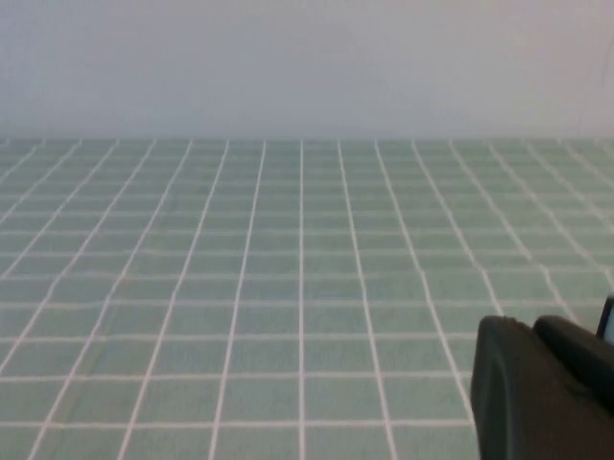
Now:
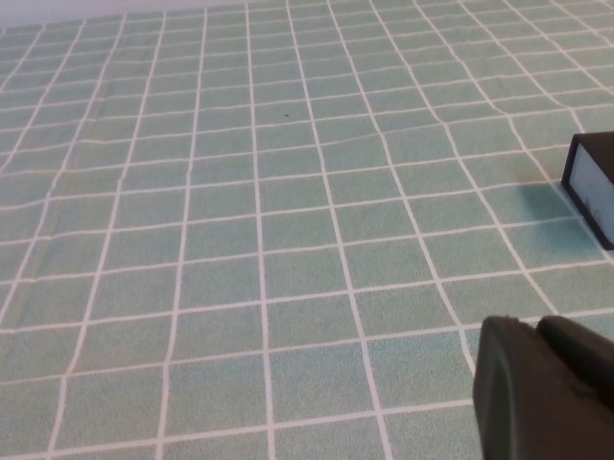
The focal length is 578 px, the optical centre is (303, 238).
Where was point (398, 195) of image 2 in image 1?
[437, 333]
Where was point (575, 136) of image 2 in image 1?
[608, 298]
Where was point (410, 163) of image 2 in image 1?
[449, 303]
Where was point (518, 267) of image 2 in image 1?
hidden
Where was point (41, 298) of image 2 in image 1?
[90, 398]
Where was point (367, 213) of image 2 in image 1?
[407, 348]
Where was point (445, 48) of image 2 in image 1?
[484, 198]
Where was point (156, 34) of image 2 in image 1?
[218, 159]
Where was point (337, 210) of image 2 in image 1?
[377, 341]
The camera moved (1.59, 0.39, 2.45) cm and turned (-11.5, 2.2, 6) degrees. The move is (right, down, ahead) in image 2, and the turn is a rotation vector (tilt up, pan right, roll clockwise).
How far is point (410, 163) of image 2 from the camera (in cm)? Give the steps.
Same point in image 1: (449, 303)
Lens distortion: small
Without the rotation = (449, 303) rotated by (11.5, -2.2, -6) degrees = (425, 172)
Shift in x = 425 - 410 = 15 px
Pixels from centre = 425 - 303 = 122 px
Depth = (focal length · move right - pixels from centre · move ahead) / shift = (578 · 1.59 - 122 · 2.45) / 15 = (919.02 - 298.9) / 15 = 620.12 / 15 = 41.3 cm
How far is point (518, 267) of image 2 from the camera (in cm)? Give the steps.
Same point in image 1: hidden, so can't triangulate
Depth ≈ 32.1 cm
